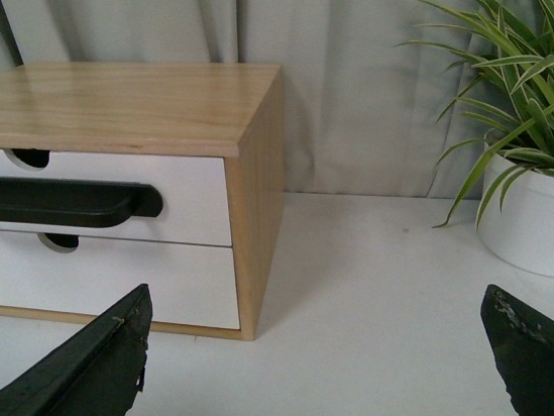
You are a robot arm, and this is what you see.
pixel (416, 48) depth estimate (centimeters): 49.4
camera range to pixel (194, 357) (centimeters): 37.8
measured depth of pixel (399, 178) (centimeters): 59.9
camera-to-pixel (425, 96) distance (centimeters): 52.3
